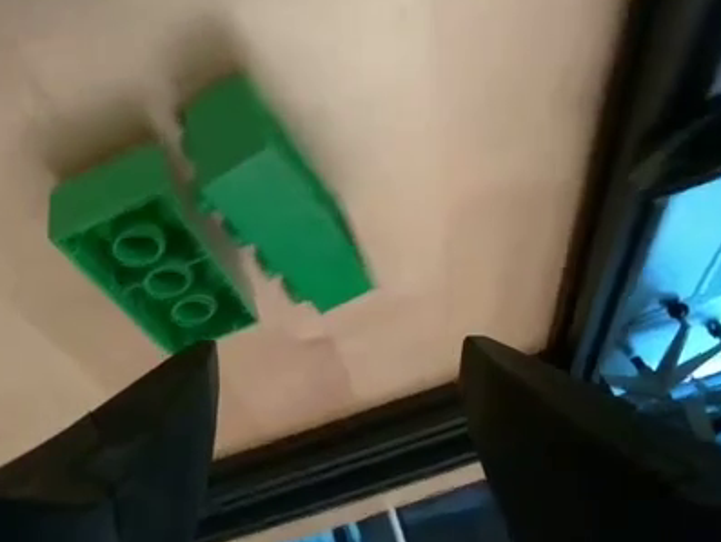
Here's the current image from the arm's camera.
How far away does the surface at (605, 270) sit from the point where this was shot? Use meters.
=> 0.251 m, roughly.
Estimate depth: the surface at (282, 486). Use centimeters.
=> Estimated at 32.6 cm.
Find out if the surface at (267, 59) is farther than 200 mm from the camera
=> No
